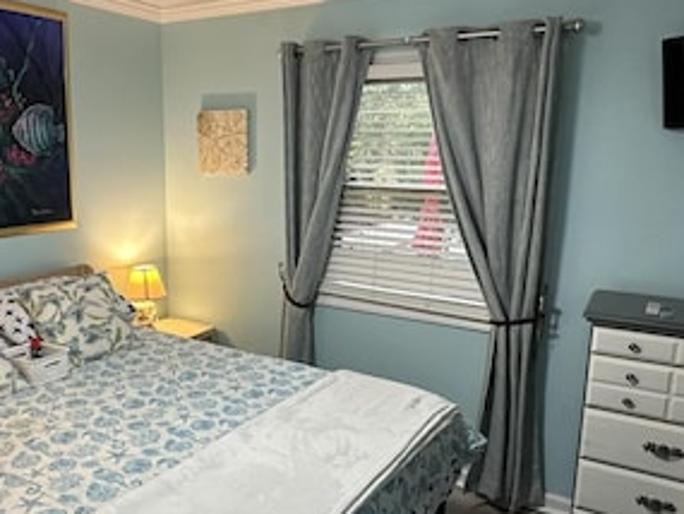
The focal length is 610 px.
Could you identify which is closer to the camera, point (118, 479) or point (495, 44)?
point (118, 479)

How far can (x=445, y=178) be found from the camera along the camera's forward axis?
2.99m

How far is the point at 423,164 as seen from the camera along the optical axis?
3.13 m

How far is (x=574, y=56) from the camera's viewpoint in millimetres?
2736

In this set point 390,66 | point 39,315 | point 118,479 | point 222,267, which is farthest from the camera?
point 222,267

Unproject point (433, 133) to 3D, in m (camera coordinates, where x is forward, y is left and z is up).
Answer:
(3.08, -0.43, 0.60)

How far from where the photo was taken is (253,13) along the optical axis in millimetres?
3367

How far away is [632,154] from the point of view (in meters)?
2.70

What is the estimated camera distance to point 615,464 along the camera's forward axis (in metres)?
2.40

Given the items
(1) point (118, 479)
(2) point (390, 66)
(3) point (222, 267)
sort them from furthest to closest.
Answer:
(3) point (222, 267)
(2) point (390, 66)
(1) point (118, 479)

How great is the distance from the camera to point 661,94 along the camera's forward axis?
8.57 feet

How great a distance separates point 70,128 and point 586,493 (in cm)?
293

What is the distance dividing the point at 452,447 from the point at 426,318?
97 cm

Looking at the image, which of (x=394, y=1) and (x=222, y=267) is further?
(x=222, y=267)

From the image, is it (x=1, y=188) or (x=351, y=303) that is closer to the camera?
(x=1, y=188)

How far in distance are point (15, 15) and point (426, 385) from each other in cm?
275

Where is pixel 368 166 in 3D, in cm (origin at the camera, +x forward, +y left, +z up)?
(326, -12, 47)

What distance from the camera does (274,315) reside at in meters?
3.63

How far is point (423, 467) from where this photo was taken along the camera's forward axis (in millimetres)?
2092

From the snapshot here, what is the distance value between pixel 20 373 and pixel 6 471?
75cm

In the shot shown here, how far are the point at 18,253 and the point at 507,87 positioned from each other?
2462mm

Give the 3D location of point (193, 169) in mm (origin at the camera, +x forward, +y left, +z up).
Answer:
(3718, 936, 540)

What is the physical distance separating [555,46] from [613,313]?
1112 millimetres
